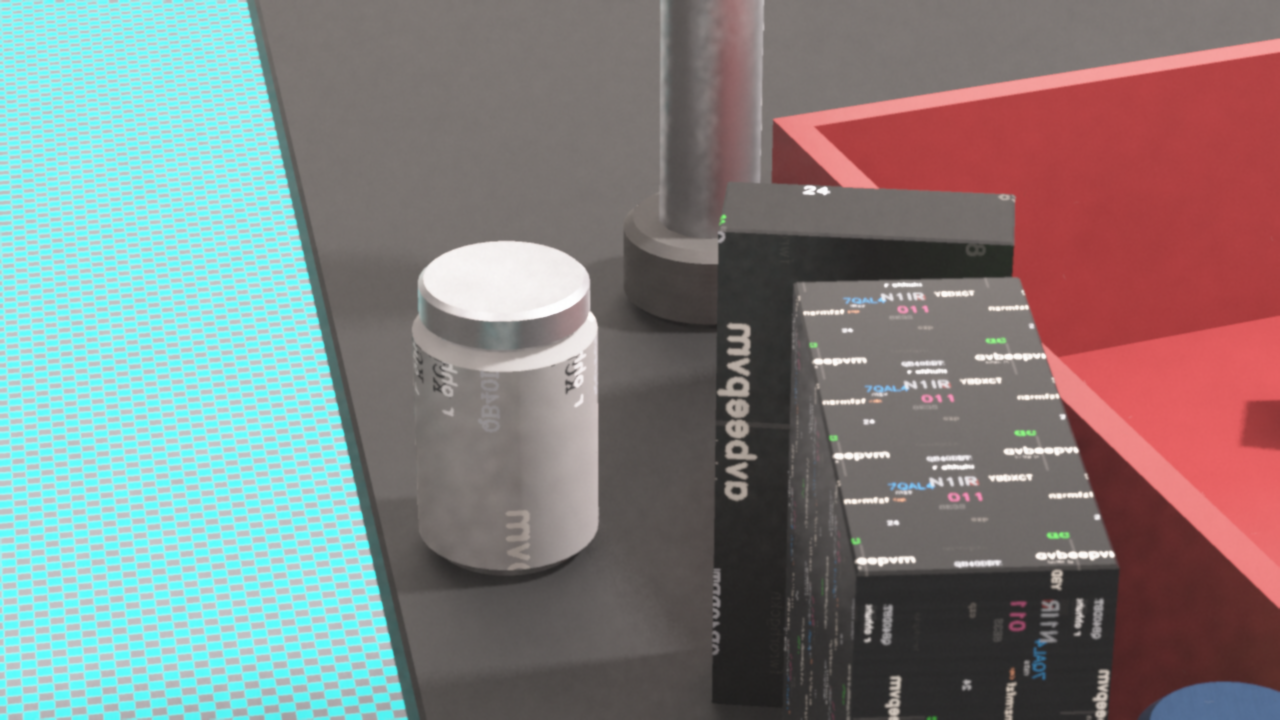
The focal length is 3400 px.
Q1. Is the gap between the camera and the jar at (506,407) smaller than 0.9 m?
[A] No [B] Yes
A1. A

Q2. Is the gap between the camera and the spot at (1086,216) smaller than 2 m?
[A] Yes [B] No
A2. A

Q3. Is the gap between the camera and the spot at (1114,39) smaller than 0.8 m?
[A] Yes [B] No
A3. B

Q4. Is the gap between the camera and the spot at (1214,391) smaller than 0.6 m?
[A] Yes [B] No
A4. B

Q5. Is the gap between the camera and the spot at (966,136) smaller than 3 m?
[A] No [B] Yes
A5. B

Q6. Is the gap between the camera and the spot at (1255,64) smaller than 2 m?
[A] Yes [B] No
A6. A

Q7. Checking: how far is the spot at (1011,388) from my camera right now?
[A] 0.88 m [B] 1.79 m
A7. A

